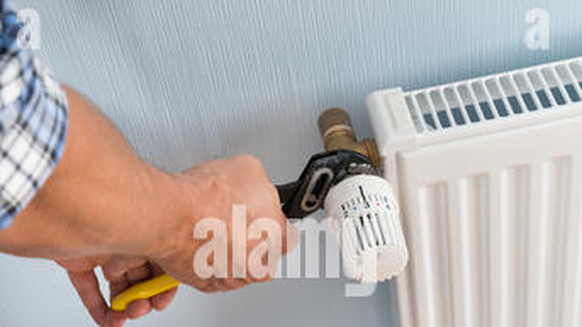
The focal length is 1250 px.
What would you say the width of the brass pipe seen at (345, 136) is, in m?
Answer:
About 0.022 m
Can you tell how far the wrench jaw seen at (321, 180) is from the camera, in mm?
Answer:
About 852 mm
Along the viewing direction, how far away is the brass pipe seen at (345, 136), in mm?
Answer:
About 892 mm
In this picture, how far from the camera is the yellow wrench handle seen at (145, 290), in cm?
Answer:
About 90.0 cm
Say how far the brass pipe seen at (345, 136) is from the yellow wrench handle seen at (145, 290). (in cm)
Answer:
About 18.1 cm
